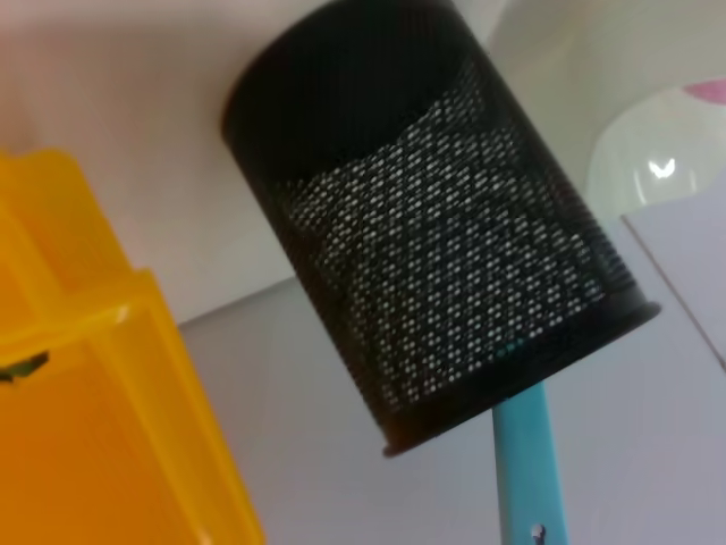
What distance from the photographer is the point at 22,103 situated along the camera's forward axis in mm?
148

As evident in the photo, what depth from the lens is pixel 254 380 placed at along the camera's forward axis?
14.38 inches

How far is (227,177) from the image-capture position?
0.733ft

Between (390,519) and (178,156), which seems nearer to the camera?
(178,156)

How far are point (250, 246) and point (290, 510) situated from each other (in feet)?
0.47

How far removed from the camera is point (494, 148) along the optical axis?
166mm

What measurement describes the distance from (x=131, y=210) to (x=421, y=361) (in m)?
0.11

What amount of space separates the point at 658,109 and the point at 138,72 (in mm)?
280

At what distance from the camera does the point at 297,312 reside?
382mm

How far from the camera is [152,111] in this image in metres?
0.17

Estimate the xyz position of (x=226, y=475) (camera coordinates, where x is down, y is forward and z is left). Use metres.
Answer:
(0.036, 0.125, 0.026)

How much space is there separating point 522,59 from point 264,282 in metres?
0.17

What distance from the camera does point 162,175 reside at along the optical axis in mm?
203

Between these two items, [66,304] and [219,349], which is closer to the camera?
[66,304]

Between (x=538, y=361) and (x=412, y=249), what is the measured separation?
0.129ft

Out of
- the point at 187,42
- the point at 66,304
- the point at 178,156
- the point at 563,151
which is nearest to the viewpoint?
the point at 66,304

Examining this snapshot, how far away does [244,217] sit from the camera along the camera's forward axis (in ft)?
0.85

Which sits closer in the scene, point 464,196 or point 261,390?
point 464,196

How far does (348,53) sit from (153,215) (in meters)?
0.09

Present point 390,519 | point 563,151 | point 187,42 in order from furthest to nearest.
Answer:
1. point 390,519
2. point 563,151
3. point 187,42

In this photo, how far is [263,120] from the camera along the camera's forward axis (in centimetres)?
17.9

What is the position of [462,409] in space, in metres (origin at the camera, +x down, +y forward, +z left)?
(0.031, 0.158, -0.021)

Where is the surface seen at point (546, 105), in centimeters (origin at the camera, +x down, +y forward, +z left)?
(-6.4, 26.0, -6.6)
